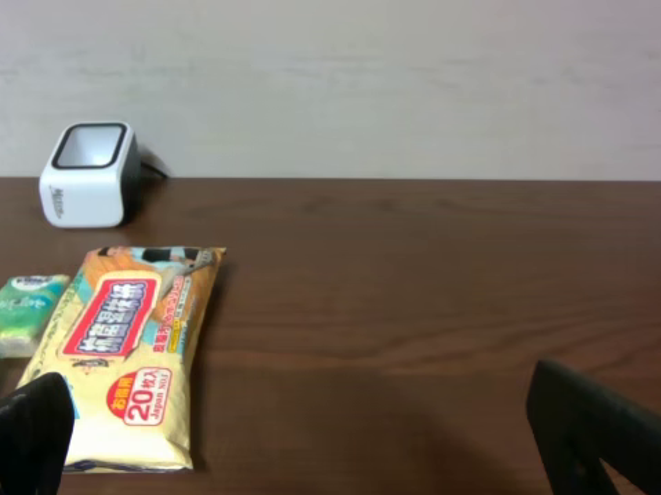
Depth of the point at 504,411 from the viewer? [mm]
297 millimetres

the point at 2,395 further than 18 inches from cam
no

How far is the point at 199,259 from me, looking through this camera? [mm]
359 millimetres

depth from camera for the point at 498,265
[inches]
17.5 inches

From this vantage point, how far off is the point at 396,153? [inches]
23.7 inches

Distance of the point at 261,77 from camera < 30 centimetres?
no

